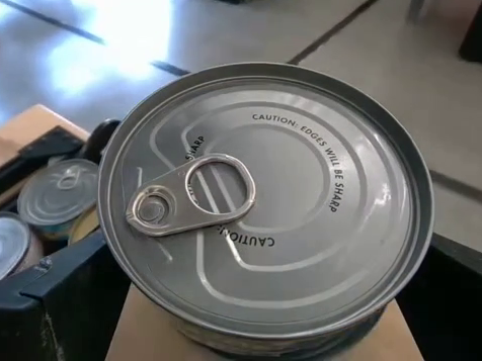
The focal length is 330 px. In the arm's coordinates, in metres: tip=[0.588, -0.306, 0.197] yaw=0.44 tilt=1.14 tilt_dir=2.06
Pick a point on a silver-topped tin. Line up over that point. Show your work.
Silver-topped tin: at (263, 199)
Spot straight below the gripper: (264, 233)
Gap right in the picture ≈ 0.001 m
Gap up in the picture ≈ -0.008 m (measured parallel to the ground, though from here the point appears above the landing spot)
Picture right, in the arm's axes = (cos(yaw), sin(yaw)) = (cos(0.44), sin(0.44)) = (0.905, 0.426)
Picture up, in the arm's axes = (-sin(yaw), cos(yaw)) = (-0.426, 0.905)
Move = gap right × picture right + gap up × picture up = 0.001 × (0.905, 0.426) + (-0.008) × (-0.426, 0.905) = (0.004, -0.007) m
Goal = tip + move = (0.588, -0.306) + (0.004, -0.007) = (0.592, -0.313) m
Distance to move = √(0.004² + (-0.007)²) = 0.008 m
Lined up before the move (within 0.02 m)? 0.008 < 0.02, so yes
